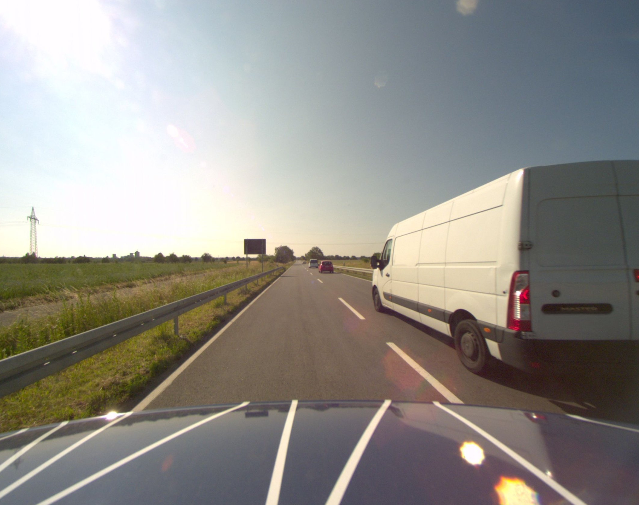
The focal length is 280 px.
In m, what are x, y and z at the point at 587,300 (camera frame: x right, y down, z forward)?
(1.97, 0.36, 2.23)

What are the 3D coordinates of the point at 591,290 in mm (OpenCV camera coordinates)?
(1991, 287, 2232)

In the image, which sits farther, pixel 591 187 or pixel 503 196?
pixel 503 196

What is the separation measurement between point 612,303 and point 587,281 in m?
0.24

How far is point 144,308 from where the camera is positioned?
7.77 meters

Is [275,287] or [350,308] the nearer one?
[350,308]

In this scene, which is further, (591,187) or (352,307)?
(352,307)

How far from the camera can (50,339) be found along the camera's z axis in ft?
13.6

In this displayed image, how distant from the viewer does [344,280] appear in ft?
71.0

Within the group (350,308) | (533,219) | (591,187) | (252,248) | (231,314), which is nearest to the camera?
(591,187)

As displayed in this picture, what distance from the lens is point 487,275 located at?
3.33 metres

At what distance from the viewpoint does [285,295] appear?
13.0m

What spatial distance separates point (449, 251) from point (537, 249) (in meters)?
1.48

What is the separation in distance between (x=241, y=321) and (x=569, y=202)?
6.98 meters

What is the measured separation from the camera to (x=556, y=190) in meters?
2.63

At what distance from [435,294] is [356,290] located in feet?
34.0

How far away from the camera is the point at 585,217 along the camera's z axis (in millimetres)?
2347

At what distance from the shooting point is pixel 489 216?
135 inches

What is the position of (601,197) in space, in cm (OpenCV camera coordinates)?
(204, -40, 224)

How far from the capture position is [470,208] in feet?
12.8

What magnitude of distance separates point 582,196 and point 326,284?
54.1ft

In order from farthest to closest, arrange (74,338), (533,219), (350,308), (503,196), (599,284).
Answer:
(350,308)
(74,338)
(503,196)
(533,219)
(599,284)

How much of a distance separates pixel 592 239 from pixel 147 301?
963 centimetres
